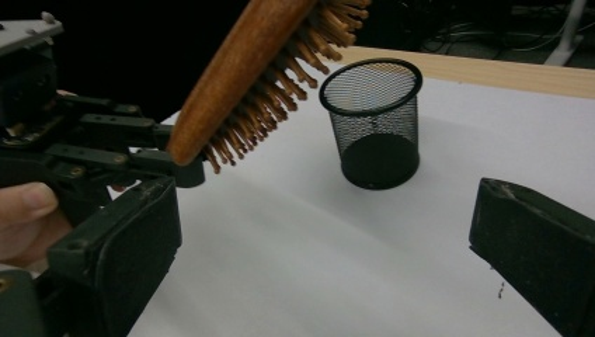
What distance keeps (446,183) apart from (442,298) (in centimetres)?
11.2

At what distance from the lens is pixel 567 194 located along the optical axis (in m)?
0.249

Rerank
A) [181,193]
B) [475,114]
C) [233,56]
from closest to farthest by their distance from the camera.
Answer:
[233,56] < [475,114] < [181,193]

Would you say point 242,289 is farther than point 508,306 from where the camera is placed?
Yes

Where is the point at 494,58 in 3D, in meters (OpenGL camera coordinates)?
(0.950, 0.527, -1.455)

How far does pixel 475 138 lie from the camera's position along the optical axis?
0.318 meters

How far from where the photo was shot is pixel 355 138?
26.8 centimetres

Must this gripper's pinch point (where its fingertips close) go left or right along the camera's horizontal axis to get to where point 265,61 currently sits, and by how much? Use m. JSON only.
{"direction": "left", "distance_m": 0.021}

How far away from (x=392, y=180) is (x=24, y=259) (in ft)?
0.966

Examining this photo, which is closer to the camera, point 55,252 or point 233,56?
point 55,252

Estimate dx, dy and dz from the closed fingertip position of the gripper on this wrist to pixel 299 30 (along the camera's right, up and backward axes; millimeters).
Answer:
(-8, 58, -1)

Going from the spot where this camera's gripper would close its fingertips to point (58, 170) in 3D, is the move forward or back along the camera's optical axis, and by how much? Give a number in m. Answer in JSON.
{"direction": "forward", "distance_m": 0.061}

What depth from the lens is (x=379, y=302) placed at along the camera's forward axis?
0.230 metres

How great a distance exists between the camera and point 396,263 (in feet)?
0.814

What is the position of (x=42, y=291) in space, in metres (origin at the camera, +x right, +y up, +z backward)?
(-0.045, -0.022, -0.054)

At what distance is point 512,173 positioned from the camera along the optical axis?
0.277 meters

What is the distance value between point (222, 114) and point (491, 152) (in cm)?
28.1

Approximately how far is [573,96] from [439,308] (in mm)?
315

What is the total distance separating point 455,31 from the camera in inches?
68.74

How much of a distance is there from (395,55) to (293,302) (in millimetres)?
465

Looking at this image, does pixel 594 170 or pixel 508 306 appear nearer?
pixel 508 306

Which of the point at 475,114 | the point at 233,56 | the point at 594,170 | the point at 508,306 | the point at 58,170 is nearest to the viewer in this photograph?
the point at 233,56

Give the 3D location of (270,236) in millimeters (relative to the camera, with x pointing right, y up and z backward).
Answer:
(-27, -68, -303)

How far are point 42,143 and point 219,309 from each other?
18.0 cm

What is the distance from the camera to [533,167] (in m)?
0.275

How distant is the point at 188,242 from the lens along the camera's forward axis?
0.327 metres

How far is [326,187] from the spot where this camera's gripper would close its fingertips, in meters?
0.218
